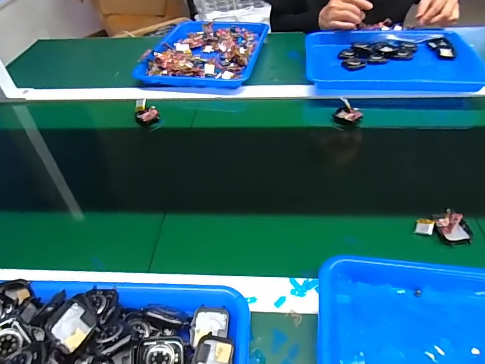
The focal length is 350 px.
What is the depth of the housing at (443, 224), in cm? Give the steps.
Opposite edges: (416, 221), (471, 238)
Real size ≈ 7.3 cm
Size in the image = √((471 - 416)² + (238 - 221)²) = 58 px
Distance = focal length · real size / size in the image = 350 · 7.3 / 58 = 44.1 cm
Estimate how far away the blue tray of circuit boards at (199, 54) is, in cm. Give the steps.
Opposite edges: (133, 76), (267, 26)
Real size ≈ 33.6 cm
Size in the image = √((267 - 133)² + (76 - 26)²) = 143 px
Distance = focal length · real size / size in the image = 350 · 33.6 / 143 = 82.2 cm
